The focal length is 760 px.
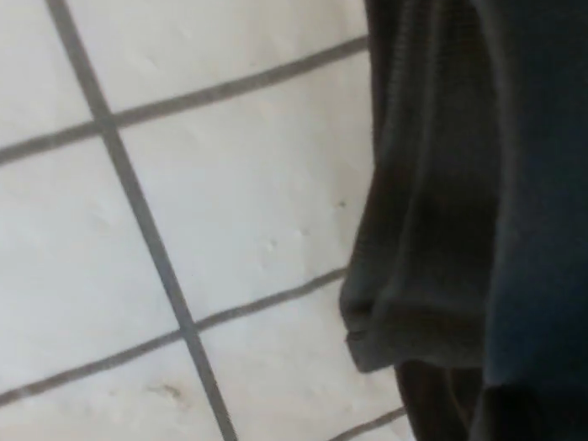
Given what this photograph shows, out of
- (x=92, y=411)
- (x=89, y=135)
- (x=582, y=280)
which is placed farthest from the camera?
(x=92, y=411)

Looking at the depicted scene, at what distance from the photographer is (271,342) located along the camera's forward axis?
138mm

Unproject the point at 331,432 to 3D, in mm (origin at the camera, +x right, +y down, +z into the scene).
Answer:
(8, 43, 154)

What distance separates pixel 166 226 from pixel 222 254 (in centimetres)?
1.1

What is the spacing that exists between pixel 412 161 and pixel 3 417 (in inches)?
3.12

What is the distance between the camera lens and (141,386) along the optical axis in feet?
0.440

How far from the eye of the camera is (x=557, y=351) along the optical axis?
3.84 inches

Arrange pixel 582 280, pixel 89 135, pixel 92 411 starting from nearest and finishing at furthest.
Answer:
1. pixel 582 280
2. pixel 89 135
3. pixel 92 411

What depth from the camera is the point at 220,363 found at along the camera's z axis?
5.39 inches

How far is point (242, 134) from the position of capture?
0.385 feet

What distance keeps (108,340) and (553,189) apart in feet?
0.255

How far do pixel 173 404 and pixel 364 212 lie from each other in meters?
0.050

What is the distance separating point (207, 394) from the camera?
0.139 m

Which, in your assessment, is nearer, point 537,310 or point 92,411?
point 537,310

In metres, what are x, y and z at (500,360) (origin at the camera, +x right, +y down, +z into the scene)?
(0.027, 0.019, 0.099)

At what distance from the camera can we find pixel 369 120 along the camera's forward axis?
0.402 feet

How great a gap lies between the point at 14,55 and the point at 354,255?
59 millimetres

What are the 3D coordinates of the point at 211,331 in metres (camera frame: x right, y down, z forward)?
(-0.014, 0.019, 0.133)

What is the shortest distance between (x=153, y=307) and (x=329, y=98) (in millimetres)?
45

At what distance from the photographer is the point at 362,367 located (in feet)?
0.449

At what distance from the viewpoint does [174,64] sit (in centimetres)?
10.9

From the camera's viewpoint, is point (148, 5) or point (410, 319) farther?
point (410, 319)
